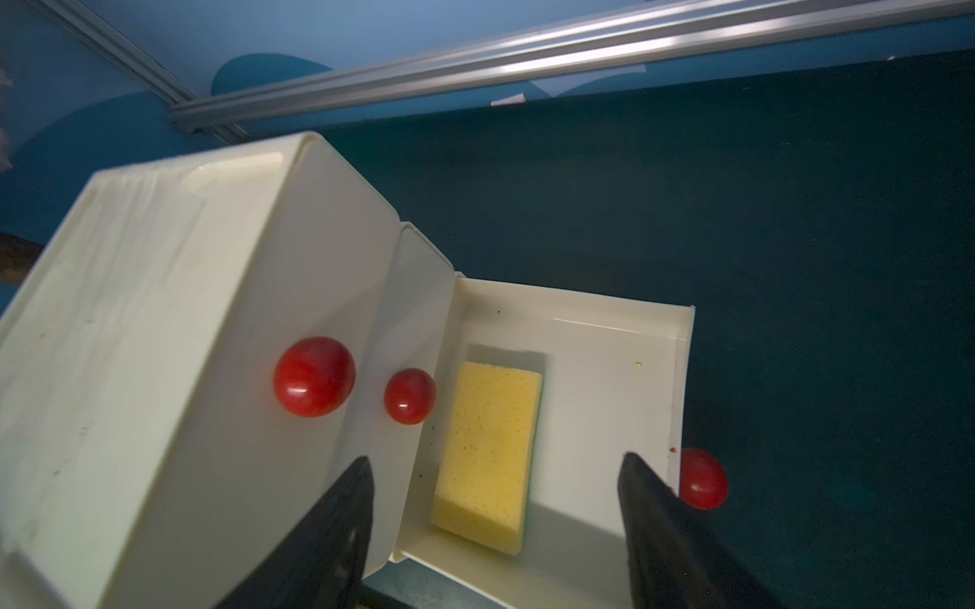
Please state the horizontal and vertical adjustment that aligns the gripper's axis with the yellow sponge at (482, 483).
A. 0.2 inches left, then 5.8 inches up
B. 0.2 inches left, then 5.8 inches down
B. 0.2 inches left, then 5.8 inches down
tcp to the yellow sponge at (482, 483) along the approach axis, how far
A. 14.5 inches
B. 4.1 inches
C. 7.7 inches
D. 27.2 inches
B. 4.1 inches
